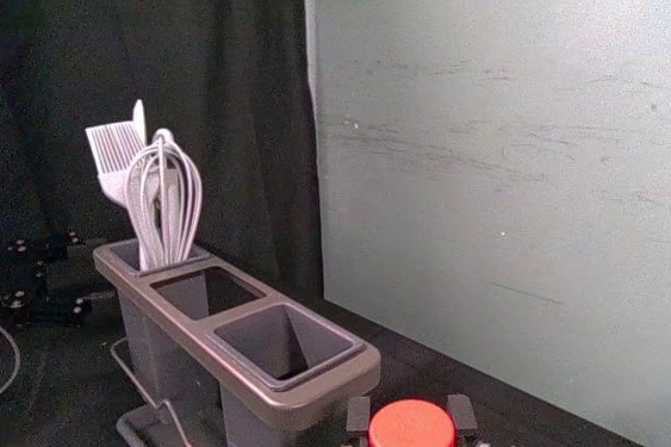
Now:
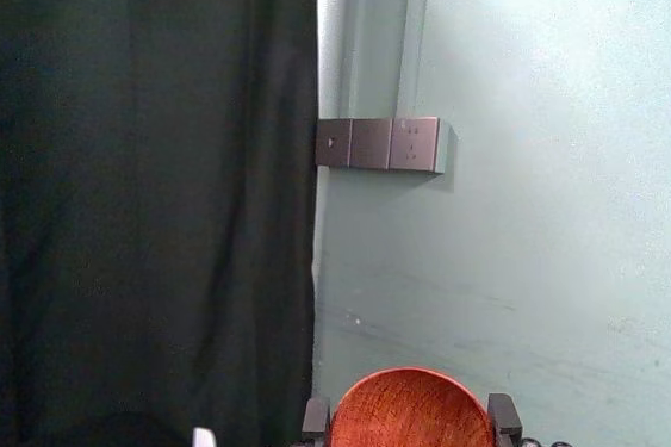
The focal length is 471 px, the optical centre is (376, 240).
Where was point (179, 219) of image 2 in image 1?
[161, 20]
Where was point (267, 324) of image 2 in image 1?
[269, 137]
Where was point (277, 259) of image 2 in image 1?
[270, 66]
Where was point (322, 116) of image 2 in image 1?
out of view
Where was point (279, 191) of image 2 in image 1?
out of view
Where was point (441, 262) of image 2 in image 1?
[432, 43]
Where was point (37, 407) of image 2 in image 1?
[59, 206]
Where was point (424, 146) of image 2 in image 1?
out of view
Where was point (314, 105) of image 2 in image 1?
out of view
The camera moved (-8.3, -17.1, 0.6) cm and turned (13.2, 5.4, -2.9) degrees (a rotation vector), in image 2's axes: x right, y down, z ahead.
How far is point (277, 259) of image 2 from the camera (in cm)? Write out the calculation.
Match in image 1: (270, 66)
Lens distortion: small
Corrected for the turn = (270, 66) rotated by (-13.2, -5.4, 2.9) degrees = (236, 173)
Shift in y = 173 − 259 = -86 px
Pixels from centre = 173 − 240 = -67 px
Depth = (focal length × move down − pixels from centre × move ahead) / shift = (471 × (-17.1) − (-67) × 0.6) / (-86) = (-8054.1 − (-40.2)) / (-86) = -8013.9 / (-86) = 93.2 cm
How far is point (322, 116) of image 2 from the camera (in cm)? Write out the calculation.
Match in image 1: out of view, so can't triangulate
Estimated depth ≈ 89.8 cm
